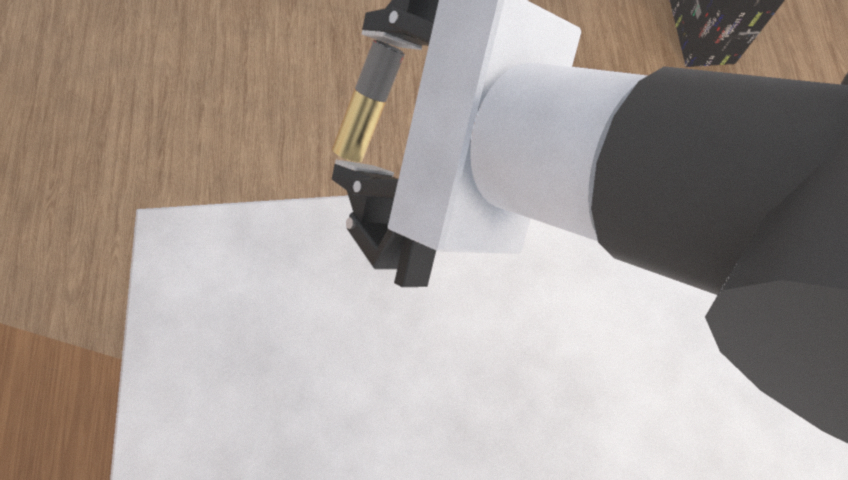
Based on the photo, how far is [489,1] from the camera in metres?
0.185

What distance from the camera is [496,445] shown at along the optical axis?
292 millimetres

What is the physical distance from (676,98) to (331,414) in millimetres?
220

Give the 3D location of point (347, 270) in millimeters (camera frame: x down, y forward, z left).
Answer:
(16, 321, 40)

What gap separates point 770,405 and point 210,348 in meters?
0.277

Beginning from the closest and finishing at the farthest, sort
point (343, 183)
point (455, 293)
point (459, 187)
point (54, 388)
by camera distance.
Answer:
point (459, 187) → point (343, 183) → point (455, 293) → point (54, 388)

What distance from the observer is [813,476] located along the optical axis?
0.936 ft

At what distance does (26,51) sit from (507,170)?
1.533m

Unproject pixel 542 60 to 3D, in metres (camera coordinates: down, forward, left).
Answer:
(-0.059, 0.202, -0.039)

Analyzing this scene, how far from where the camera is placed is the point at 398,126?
1277 millimetres

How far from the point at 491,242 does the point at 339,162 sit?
0.080 meters

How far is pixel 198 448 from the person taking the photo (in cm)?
29.3

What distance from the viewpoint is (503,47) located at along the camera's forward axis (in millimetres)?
188

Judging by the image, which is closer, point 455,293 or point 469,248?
point 469,248

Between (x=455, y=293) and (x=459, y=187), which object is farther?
(x=455, y=293)

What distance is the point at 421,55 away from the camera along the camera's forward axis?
1.334 m

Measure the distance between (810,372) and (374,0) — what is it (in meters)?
1.396

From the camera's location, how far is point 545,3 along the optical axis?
4.511 feet

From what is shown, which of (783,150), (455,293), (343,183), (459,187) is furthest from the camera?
(455,293)

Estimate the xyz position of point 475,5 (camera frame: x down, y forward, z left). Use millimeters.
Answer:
(-72, 189, -16)

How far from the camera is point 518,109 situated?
17.5 cm

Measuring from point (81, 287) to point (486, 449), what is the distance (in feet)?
3.663

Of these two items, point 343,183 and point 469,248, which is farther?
point 343,183
